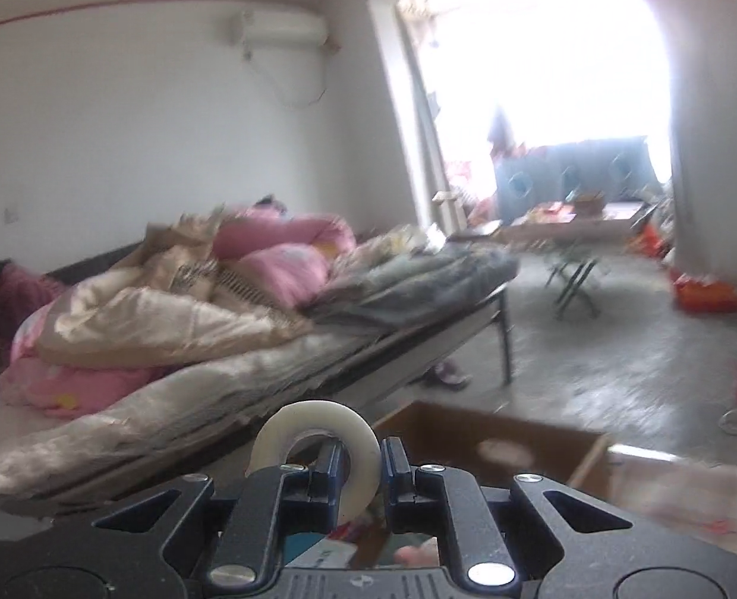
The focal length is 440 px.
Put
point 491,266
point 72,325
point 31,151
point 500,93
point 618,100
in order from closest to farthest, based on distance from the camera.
point 72,325
point 491,266
point 31,151
point 618,100
point 500,93

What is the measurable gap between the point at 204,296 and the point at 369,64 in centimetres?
274.8

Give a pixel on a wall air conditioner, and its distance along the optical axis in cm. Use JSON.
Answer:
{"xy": [280, 29], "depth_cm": 289.2}

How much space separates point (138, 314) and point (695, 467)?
1.038m

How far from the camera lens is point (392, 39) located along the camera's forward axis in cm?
312.6

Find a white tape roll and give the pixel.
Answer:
[318,442]

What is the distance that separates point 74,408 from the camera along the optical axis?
2.599 ft

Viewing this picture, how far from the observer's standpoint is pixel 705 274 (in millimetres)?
1939

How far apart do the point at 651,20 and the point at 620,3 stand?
1113mm

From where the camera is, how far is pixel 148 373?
2.759ft

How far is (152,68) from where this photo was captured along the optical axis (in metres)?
2.487

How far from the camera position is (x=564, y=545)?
5.7 centimetres

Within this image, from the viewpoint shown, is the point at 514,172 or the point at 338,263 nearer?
the point at 338,263

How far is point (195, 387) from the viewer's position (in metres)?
0.789

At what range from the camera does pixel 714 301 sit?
5.682ft

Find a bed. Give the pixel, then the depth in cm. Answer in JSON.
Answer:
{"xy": [247, 353], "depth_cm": 90.2}

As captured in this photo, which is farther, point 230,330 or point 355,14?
point 355,14

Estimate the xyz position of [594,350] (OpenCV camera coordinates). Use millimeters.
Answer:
(968, 199, 1728)

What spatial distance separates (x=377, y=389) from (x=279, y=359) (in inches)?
15.03

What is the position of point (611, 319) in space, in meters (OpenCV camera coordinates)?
(1.217, 0.075, 1.992)
